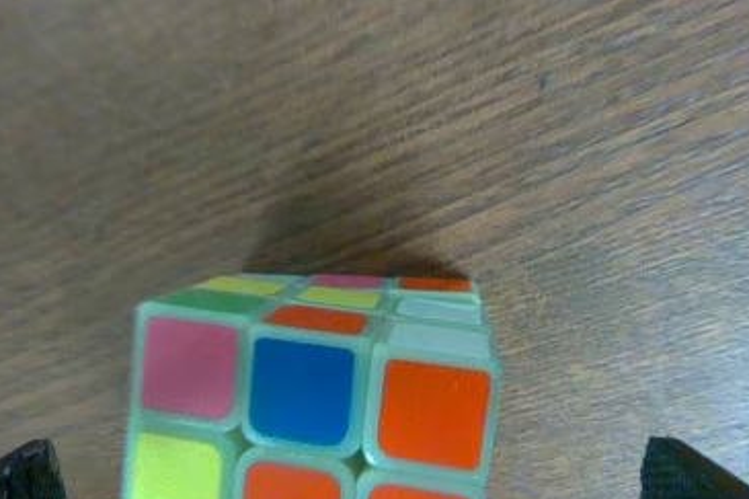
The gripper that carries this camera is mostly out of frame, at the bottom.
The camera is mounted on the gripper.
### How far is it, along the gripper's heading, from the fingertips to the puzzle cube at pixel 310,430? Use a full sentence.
The puzzle cube at pixel 310,430 lies ahead of the gripper tips, along the gripper axis, by 0.6 cm.

